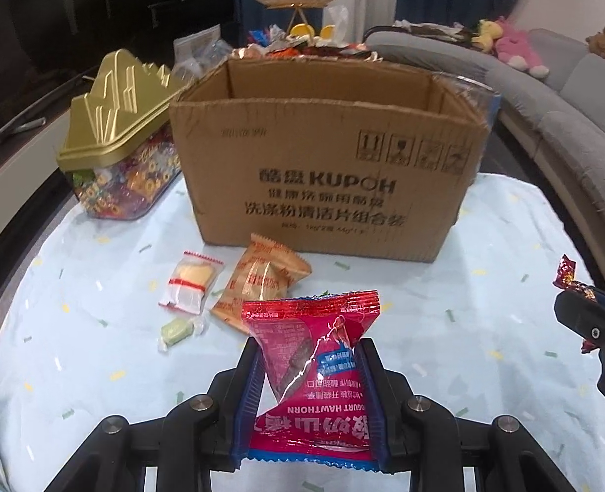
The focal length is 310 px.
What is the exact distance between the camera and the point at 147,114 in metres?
0.305

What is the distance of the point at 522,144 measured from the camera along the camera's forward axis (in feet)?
3.676

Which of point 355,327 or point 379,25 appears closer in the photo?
point 355,327

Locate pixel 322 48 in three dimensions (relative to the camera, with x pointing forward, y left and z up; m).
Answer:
(0.530, -0.037, 0.405)

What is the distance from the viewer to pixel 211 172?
0.229 metres

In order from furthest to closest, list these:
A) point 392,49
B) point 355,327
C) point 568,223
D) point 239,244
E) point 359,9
point 359,9
point 392,49
point 568,223
point 239,244
point 355,327

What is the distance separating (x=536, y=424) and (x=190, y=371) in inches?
11.28

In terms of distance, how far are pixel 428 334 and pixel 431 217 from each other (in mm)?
98

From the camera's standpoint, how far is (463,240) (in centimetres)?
30.6

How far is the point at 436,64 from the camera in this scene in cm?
147.0

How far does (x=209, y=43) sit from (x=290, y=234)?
0.509 metres

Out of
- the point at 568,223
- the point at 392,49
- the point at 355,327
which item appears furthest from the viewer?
the point at 392,49

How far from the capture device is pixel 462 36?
1551mm

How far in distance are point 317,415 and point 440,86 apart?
0.312 m

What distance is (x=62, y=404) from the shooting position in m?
0.174

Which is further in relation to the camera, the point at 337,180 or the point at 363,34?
the point at 363,34

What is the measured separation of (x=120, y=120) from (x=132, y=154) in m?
0.043

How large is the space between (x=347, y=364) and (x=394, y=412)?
0.083 feet

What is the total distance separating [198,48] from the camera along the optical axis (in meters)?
0.478

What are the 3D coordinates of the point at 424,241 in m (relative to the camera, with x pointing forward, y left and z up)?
(0.261, -0.110, 0.005)

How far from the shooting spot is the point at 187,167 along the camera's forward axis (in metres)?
0.227

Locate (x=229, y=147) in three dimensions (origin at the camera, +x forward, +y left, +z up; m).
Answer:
(0.211, 0.053, 0.072)

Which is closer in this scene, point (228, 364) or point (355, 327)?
point (355, 327)
